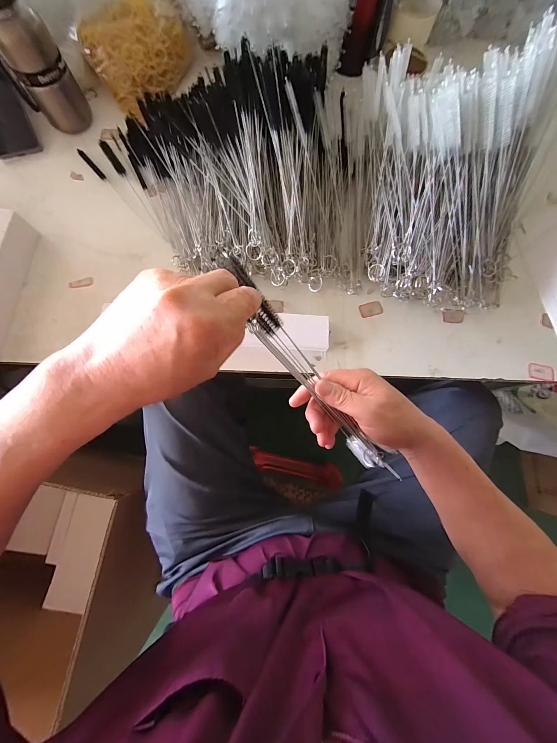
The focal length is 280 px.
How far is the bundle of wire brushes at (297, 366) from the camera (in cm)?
30.9
